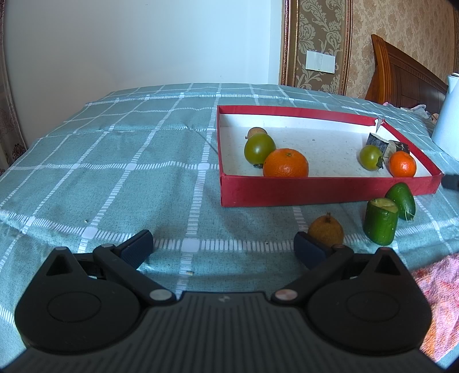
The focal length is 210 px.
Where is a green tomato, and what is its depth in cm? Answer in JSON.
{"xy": [260, 145], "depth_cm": 21.8}
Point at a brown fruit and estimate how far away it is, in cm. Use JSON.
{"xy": [326, 228], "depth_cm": 13.6}
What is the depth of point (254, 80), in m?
0.876
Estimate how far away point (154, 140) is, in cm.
29.2
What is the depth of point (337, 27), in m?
0.701
